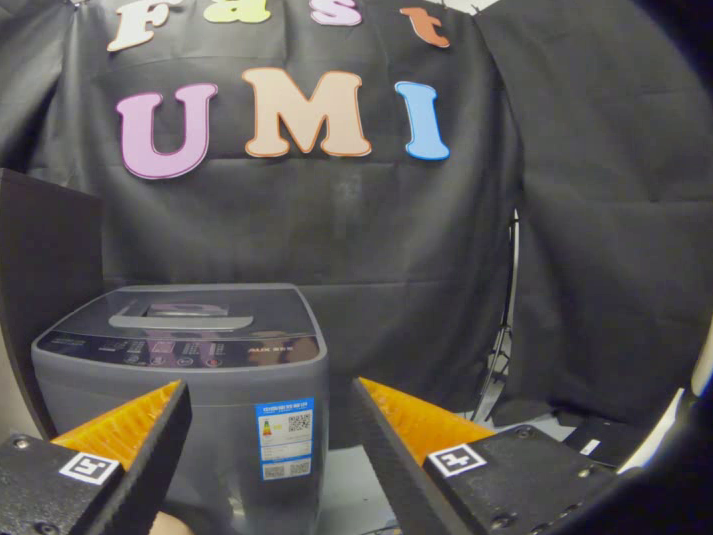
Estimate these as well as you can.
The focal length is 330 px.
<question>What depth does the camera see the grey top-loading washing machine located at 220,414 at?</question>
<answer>243 mm</answer>
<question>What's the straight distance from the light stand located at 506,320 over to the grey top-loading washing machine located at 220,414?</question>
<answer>942 mm</answer>
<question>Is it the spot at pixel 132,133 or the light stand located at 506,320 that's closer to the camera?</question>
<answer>The spot at pixel 132,133</answer>
